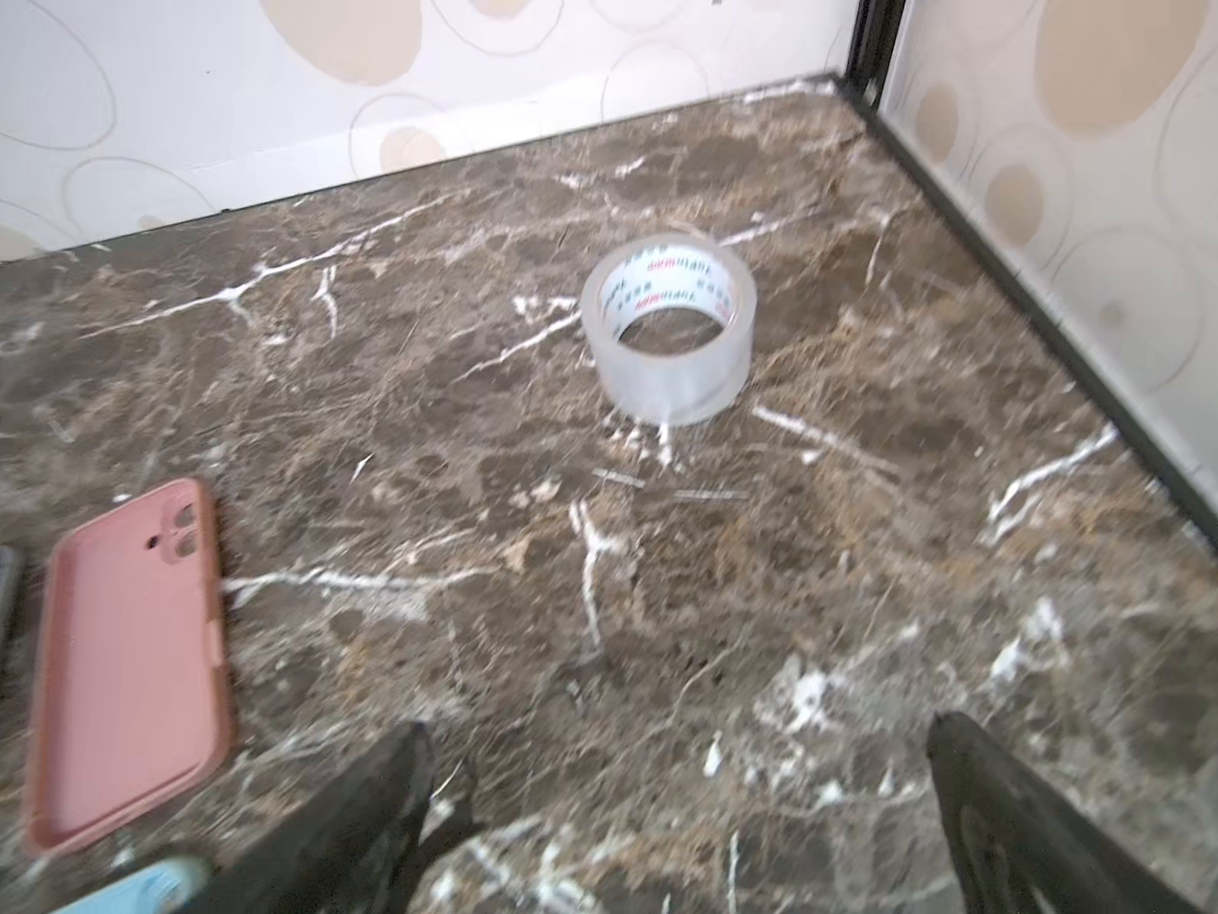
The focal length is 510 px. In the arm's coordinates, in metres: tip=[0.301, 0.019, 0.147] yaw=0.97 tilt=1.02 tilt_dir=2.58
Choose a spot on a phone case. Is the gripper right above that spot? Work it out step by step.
Phone case: at (132, 725)
Spot straight below the gripper: (701, 769)
Gap right in the picture ≈ -0.253 m
Gap up in the picture ≈ 0.018 m
Picture right, in the arm's axes = (cos(yaw), sin(yaw)) = (cos(0.97), sin(0.97)) = (0.565, 0.825)
Picture up, in the arm's axes = (-sin(yaw), cos(yaw)) = (-0.825, 0.565)
Move = gap right · picture right + gap up · picture up = -0.253 · (0.565, 0.825) + 0.018 · (-0.825, 0.565) = (-0.158, -0.199) m
New position = tip + move = (0.301, 0.019) + (-0.158, -0.199) = (0.143, -0.180) m
Length of the move = √((-0.158)² + (-0.199)²) = 0.254 m
Lined up (within 0.02 m)? 0.254 ≥ 0.02, so no
